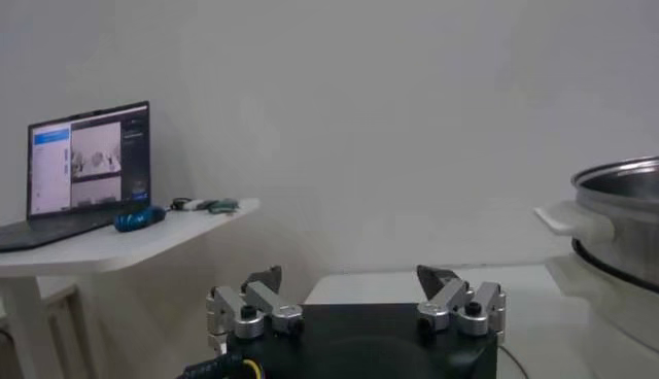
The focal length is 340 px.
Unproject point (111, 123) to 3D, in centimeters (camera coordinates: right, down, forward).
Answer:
(-50.7, -15.9, 76.9)

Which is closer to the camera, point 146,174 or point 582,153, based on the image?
point 582,153

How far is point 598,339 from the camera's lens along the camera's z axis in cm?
34.4

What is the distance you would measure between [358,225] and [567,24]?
0.545 metres

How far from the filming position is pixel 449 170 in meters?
0.694

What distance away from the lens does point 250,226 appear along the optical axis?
0.841 m

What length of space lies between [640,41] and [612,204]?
48.4 centimetres

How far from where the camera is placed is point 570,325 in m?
0.463

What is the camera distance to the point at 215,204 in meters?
0.609

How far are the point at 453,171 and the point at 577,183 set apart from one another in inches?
13.27

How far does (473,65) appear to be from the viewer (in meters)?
0.649

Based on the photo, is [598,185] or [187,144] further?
[187,144]

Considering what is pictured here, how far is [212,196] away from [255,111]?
242 mm

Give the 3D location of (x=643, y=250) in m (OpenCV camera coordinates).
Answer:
(0.249, 0.046, 0.268)

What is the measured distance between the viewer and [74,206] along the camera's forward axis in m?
0.769

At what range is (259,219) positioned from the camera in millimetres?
831

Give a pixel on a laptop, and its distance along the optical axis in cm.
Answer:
(92,165), 76.9 cm

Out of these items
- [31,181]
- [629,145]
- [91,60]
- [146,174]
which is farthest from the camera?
[91,60]
